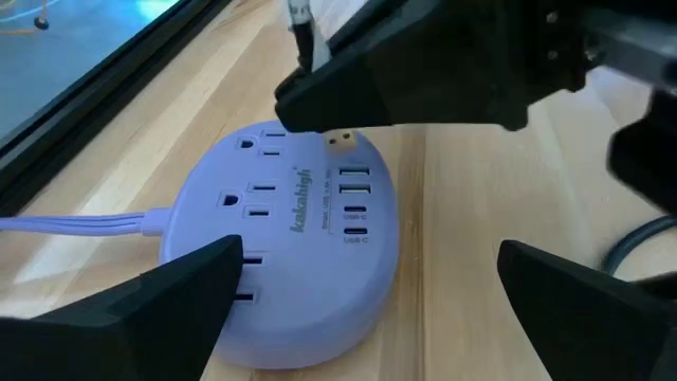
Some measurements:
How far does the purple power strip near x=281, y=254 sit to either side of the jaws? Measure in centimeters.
Looks like 3.0 cm to the left.
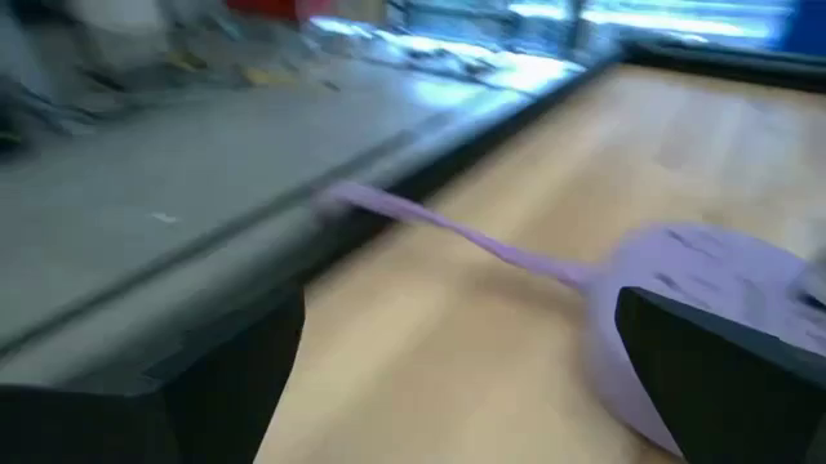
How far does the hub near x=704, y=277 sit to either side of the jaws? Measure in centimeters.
Looks like 11.6 cm to the right.
